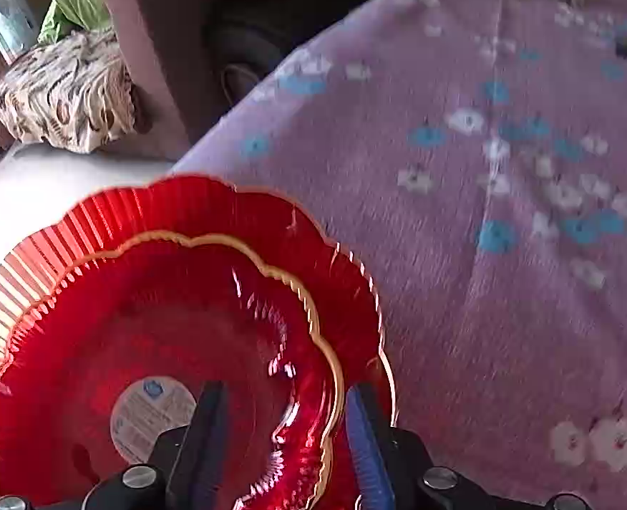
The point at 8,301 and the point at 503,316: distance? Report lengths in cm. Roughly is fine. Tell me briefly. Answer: Roughly 23 cm.
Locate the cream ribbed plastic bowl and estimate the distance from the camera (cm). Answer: I can't tell, because I don't see any cream ribbed plastic bowl.
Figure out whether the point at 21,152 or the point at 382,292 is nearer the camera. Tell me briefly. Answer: The point at 382,292, it seems.
